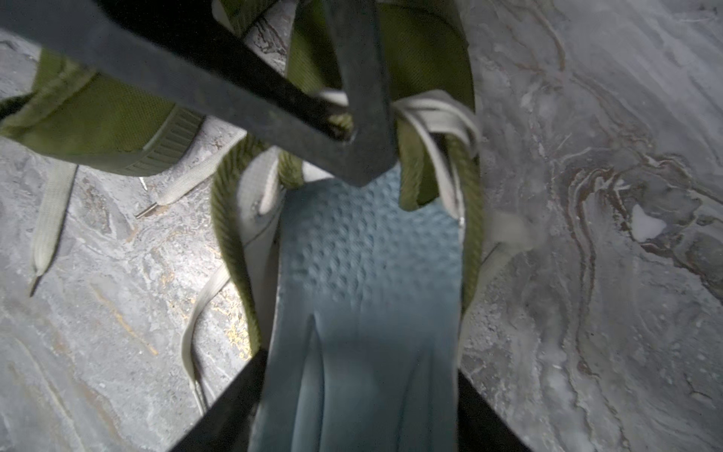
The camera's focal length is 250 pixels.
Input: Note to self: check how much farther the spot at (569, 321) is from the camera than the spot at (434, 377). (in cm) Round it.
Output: That's about 9 cm.
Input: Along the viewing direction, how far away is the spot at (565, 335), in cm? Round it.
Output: Around 16 cm.
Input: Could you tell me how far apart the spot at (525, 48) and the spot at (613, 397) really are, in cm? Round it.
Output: roughly 21 cm
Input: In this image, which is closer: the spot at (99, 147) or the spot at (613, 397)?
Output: The spot at (99, 147) is in front.
